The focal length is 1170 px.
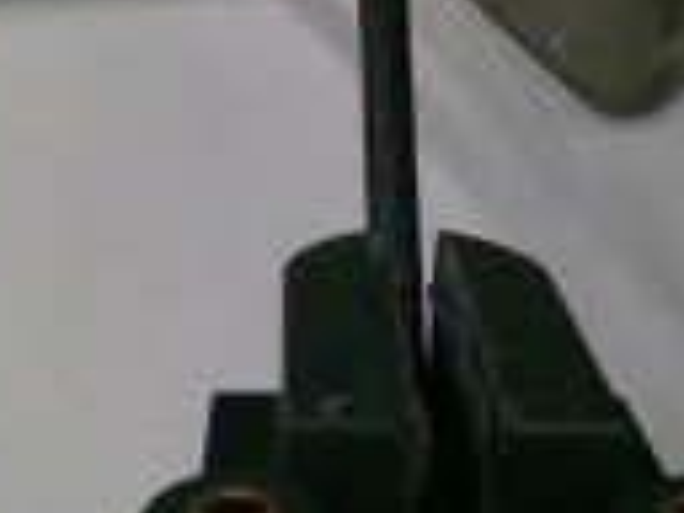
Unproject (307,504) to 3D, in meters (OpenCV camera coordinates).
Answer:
(-0.002, 0.015, 0.070)

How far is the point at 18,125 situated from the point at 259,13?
0.187 feet

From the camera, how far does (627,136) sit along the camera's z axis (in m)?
0.23

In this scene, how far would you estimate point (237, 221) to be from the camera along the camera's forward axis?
226 mm

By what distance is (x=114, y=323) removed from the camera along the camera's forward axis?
0.22 metres

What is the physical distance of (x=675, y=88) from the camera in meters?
0.23

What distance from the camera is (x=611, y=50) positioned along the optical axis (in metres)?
0.22

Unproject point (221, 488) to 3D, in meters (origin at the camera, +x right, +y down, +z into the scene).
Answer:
(-0.007, 0.014, 0.070)

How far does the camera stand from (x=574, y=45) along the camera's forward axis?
224 millimetres

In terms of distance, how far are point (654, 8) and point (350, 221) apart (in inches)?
2.65

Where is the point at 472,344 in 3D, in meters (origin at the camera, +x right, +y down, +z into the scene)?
(0.009, 0.006, 0.085)

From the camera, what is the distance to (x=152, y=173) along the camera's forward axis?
9.19 inches

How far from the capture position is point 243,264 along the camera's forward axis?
0.727ft

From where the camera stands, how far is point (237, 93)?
242 millimetres
